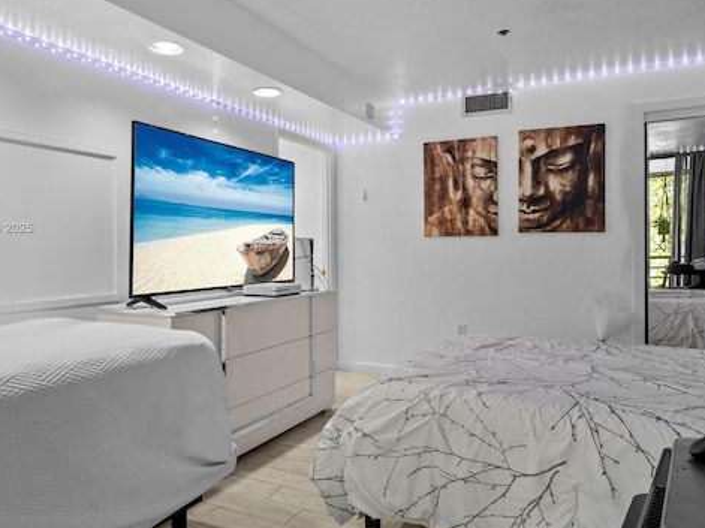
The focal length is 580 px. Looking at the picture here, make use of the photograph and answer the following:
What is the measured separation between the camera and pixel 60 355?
5.68 ft

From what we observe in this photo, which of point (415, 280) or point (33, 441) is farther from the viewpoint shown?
point (415, 280)

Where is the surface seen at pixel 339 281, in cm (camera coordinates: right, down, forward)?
(-13, 16, 539)

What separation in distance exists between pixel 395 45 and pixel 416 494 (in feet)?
8.55

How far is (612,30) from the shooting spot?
340cm

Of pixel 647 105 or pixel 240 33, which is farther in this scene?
pixel 647 105

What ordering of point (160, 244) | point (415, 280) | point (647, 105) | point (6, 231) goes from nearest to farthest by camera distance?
point (6, 231), point (160, 244), point (647, 105), point (415, 280)

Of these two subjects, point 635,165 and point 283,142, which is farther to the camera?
point 283,142

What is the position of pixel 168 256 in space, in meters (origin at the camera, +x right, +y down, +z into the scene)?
(-1.02, -0.04, 3.13)

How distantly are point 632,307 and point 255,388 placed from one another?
2786mm

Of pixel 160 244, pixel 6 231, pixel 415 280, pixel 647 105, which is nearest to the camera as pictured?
pixel 6 231

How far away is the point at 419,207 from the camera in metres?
5.04

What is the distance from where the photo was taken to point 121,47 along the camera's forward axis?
9.13ft

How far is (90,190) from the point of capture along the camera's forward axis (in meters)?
2.95

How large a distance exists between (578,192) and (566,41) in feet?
4.15

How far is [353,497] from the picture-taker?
2.24m

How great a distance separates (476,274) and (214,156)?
2.42 meters

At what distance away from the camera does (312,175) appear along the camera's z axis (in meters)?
5.81

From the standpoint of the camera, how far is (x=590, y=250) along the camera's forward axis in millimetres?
4434

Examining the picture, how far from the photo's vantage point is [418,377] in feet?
7.96

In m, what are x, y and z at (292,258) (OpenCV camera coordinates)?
(-0.45, -0.05, 4.30)

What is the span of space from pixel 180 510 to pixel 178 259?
142 centimetres

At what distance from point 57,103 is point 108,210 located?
0.60 m
